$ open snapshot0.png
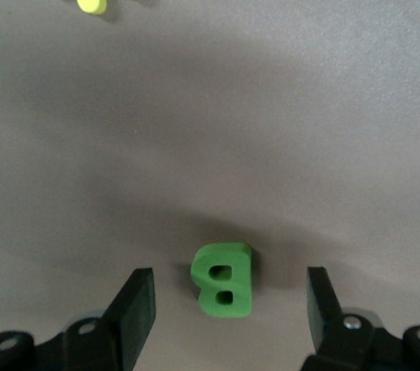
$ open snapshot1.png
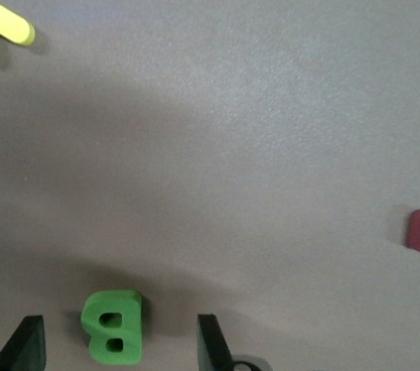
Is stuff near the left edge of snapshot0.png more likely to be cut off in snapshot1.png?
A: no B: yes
B
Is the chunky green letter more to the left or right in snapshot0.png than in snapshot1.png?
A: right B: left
A
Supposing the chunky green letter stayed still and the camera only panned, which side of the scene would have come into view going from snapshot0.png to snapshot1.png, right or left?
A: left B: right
B
